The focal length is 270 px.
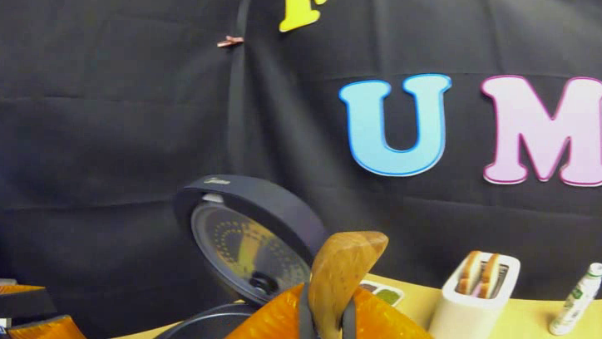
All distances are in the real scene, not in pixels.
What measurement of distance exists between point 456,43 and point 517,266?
0.663 meters

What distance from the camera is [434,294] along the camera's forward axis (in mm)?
583

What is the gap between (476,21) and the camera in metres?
0.516

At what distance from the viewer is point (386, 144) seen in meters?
0.736

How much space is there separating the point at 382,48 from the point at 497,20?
0.380 metres

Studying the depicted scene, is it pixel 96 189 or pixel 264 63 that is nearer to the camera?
pixel 96 189

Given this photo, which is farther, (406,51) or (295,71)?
(295,71)

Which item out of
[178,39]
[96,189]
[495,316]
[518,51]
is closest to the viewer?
[495,316]

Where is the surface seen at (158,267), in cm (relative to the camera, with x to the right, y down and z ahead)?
(-51.3, 39.3, 78.9)

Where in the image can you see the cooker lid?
[244, 248]

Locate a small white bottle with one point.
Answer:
(576, 298)

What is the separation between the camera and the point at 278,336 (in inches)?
3.22

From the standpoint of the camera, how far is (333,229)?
0.837 metres

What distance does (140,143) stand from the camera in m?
0.763

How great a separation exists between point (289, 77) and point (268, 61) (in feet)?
0.389

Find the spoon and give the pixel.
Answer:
(342, 268)

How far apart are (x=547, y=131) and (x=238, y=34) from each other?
1185mm

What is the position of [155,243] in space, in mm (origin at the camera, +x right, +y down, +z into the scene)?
(-508, 287, 795)

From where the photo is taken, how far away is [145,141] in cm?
77.6

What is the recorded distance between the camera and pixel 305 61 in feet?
2.884

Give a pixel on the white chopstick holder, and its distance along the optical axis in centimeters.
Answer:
[476, 301], 32.7 centimeters
